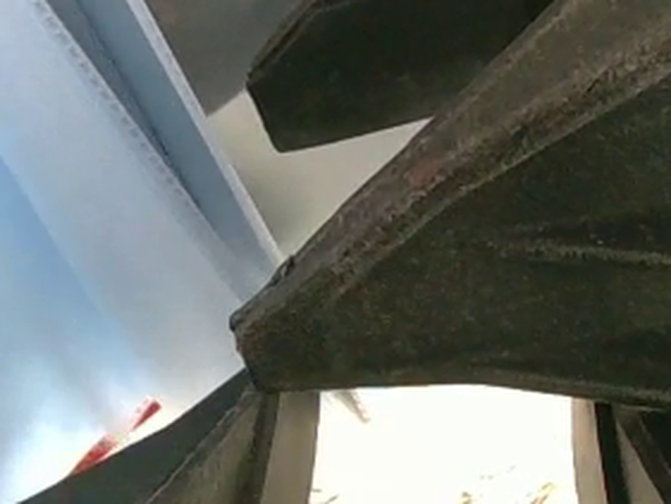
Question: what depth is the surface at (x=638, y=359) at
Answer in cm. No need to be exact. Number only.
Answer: 11

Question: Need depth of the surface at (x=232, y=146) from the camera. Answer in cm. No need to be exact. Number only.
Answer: 18

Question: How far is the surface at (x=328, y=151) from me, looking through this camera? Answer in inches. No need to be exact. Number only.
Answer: 8

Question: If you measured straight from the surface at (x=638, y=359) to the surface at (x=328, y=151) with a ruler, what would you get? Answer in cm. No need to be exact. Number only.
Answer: 11

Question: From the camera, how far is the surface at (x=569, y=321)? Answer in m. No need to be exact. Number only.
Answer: 0.11

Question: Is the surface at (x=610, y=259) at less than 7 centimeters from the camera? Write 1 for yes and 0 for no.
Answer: 0

